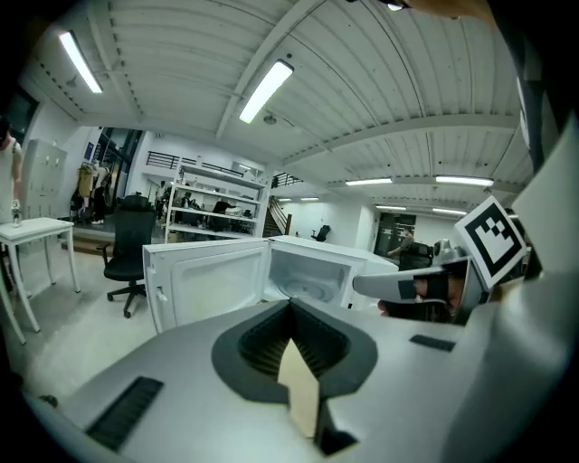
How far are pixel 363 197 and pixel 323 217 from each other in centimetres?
176.1

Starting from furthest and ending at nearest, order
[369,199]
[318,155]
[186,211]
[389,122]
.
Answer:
[369,199]
[318,155]
[186,211]
[389,122]

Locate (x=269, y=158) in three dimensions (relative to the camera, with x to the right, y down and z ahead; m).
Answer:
(-0.539, -2.053, 3.529)

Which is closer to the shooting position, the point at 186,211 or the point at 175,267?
the point at 175,267

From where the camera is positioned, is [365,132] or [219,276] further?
[365,132]

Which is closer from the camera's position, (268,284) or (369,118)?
(268,284)

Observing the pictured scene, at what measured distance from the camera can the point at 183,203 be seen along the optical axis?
2.349 meters

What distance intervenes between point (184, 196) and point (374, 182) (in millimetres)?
4432

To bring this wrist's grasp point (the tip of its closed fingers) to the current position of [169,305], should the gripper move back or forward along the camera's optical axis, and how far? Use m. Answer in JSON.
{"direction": "forward", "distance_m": 0.054}

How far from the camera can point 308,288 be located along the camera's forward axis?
59.8cm

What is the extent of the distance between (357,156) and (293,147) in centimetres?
158.7

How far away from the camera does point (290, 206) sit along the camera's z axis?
5.859 m

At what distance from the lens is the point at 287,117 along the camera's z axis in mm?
2011

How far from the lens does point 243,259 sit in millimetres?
362

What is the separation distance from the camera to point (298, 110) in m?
1.819

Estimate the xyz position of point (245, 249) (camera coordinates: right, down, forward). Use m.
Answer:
(-0.112, 0.045, 0.345)

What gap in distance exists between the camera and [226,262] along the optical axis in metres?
0.298

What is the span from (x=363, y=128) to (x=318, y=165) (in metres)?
1.831

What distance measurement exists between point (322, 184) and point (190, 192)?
4.184 metres

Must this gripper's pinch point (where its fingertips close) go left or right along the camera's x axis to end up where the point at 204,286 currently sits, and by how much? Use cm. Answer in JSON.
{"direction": "left", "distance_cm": 17.8}

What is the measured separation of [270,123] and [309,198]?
3.956 meters

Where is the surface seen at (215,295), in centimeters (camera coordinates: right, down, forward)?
(-16.6, 14.5, 27.4)

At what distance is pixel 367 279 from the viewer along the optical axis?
0.142m

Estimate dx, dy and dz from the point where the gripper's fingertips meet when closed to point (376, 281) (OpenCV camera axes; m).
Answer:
(0.091, 0.003, 0.022)

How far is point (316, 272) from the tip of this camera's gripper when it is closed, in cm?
63.6

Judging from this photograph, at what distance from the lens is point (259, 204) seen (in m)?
3.537

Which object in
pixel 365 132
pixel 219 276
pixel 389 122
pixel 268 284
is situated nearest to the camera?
pixel 219 276
